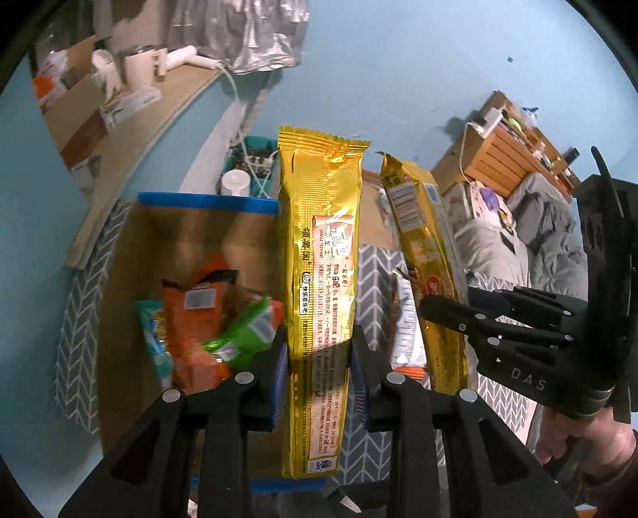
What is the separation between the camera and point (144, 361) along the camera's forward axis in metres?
0.241

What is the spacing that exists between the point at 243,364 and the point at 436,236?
183 mm

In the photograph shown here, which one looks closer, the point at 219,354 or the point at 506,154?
the point at 219,354

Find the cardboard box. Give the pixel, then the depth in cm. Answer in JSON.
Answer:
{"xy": [207, 201], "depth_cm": 24.8}

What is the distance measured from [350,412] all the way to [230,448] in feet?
0.960

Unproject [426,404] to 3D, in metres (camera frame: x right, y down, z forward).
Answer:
(0.033, 0.042, 0.061)

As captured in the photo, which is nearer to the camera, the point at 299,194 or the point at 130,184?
the point at 299,194

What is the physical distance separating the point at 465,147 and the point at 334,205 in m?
1.356

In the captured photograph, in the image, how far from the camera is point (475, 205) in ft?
3.293

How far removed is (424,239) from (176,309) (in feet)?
0.756

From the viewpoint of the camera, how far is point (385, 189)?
16.4 centimetres

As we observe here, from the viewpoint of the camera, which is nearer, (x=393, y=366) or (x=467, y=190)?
(x=393, y=366)

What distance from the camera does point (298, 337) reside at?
0.320 feet

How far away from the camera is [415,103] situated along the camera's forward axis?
0.945 m

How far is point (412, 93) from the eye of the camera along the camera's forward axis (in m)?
0.897

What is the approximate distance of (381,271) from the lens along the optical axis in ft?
1.279

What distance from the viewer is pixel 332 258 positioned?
97 mm

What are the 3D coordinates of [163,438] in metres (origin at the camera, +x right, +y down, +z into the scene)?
(-0.042, 0.047, 0.045)
